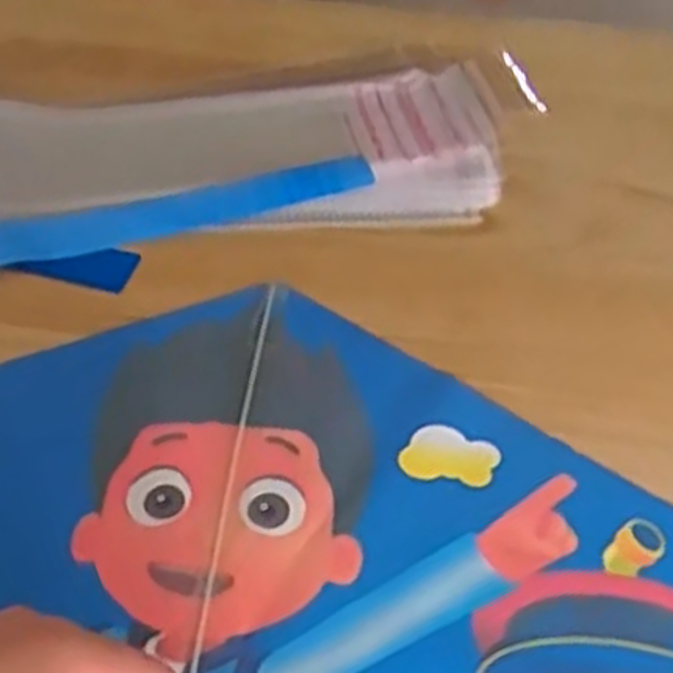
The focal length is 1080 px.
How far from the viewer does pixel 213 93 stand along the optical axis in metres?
0.755

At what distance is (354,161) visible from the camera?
68.7 centimetres

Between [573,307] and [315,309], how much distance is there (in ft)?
0.476

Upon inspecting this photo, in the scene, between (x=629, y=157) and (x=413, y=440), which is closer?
(x=413, y=440)

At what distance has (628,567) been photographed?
50.3cm

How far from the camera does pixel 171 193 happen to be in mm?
665

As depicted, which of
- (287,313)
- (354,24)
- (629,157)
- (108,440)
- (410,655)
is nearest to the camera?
(410,655)

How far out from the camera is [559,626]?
0.478 m

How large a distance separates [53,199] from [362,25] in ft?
0.918

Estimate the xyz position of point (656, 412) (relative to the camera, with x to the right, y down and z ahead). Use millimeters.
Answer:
(164, 39, 570)

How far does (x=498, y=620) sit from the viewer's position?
18.85 inches

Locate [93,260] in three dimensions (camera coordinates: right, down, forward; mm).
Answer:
(-144, -45, 634)

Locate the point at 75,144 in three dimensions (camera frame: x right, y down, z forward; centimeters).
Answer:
(-16.5, -12.2, 67.8)

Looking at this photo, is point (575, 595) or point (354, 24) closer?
point (575, 595)

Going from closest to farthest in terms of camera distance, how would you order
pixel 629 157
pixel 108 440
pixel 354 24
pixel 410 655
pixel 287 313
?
pixel 410 655 < pixel 108 440 < pixel 287 313 < pixel 629 157 < pixel 354 24

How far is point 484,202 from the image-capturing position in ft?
2.217

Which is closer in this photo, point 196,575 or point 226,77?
point 196,575

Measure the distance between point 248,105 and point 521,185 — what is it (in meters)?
0.189

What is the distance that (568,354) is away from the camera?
59.8cm

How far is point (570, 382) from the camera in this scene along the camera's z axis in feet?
1.923

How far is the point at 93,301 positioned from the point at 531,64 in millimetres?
380

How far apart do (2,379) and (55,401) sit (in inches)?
1.38

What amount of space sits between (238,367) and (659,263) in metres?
0.257
